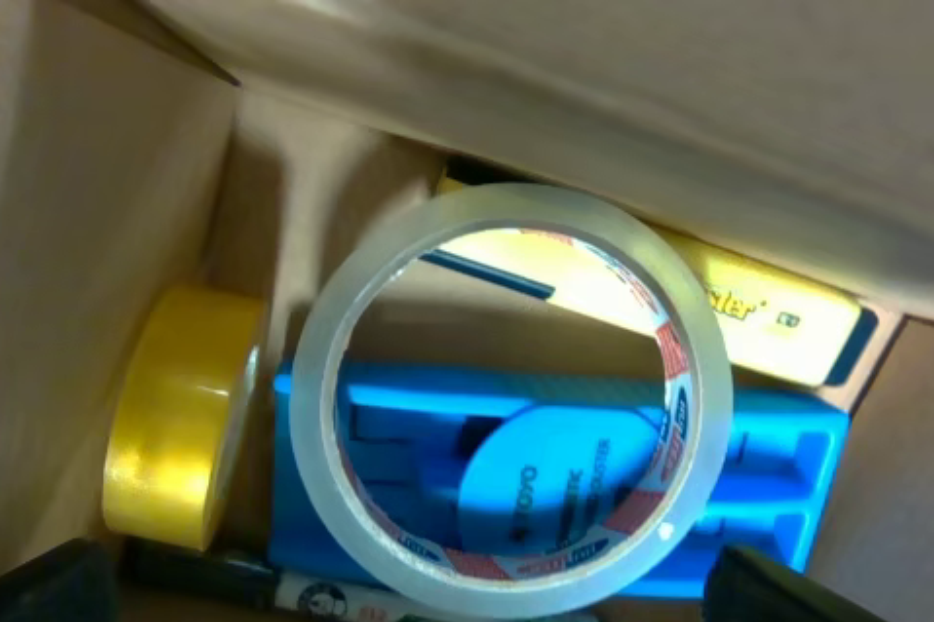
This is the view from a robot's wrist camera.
**Question:** Measured against the box near column 119, row 174, does the tape roll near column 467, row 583 sit left or right in the frame?
**Answer:** right

**Question:** Given a maximum jaw aperture of 6.5 in, is the tape roll too wide to be grasped between the jaws?
**Answer:** no

**Question:** to bring the tape roll to the box near column 119, row 174, closer to camera or farther from camera?
**Answer:** closer

